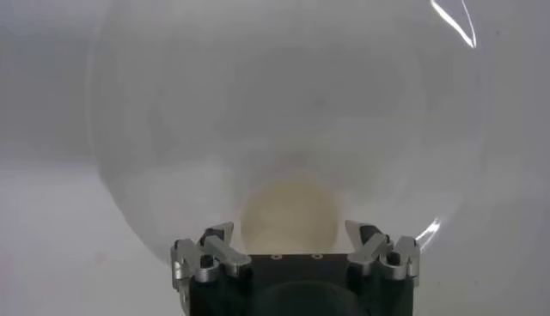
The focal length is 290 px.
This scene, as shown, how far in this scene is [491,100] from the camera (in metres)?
0.261

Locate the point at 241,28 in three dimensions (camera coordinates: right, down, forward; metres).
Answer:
(-0.028, -0.101, 0.216)

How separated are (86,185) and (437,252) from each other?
1.033 feet

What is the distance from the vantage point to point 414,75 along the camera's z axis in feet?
0.801

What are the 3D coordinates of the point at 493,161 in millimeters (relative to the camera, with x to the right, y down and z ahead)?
(206, 0, 270)

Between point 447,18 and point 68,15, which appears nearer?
point 68,15

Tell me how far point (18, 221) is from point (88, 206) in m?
0.050

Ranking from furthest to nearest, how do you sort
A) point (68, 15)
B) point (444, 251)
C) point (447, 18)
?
point (444, 251)
point (447, 18)
point (68, 15)

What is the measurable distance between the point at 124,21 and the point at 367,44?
0.607ft

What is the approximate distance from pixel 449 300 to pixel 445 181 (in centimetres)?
12.9

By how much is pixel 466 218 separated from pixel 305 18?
23.7 cm

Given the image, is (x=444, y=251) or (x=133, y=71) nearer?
(x=133, y=71)

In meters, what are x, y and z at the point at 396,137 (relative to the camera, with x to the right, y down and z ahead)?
(0.104, -0.021, 0.249)

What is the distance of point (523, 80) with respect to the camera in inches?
10.40

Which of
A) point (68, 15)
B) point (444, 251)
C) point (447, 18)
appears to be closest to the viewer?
point (68, 15)

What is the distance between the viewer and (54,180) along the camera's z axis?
0.213 m

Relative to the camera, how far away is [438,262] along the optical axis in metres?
0.276

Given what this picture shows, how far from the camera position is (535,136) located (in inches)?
10.82

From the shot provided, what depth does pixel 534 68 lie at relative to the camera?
26.4 centimetres

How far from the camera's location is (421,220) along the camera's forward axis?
26.4cm

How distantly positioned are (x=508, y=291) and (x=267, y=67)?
341mm

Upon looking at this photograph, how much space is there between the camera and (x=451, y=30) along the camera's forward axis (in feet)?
0.795
